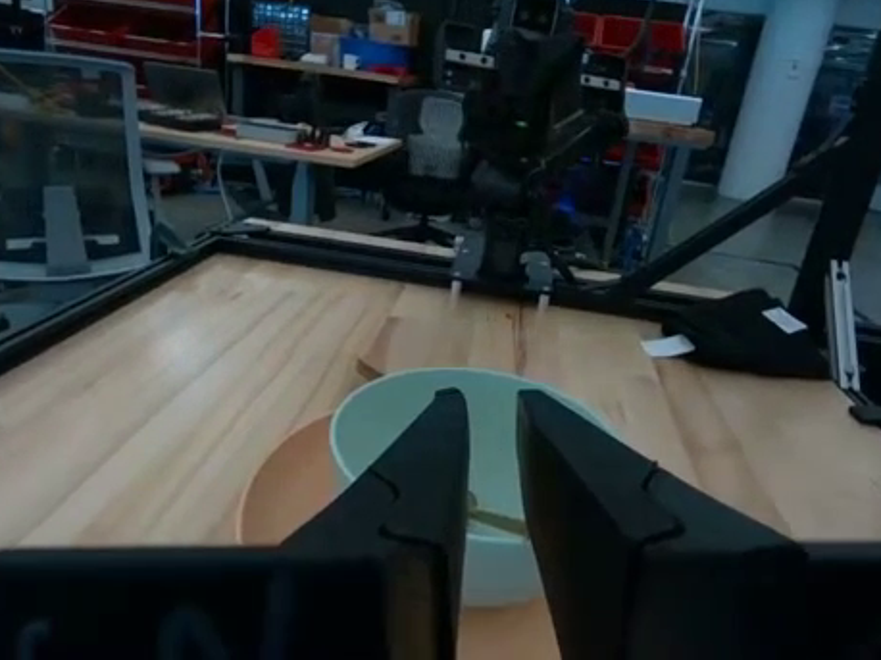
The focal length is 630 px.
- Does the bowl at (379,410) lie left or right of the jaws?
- I'm going with left.
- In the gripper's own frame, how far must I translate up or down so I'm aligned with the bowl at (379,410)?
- Move 113 mm down.
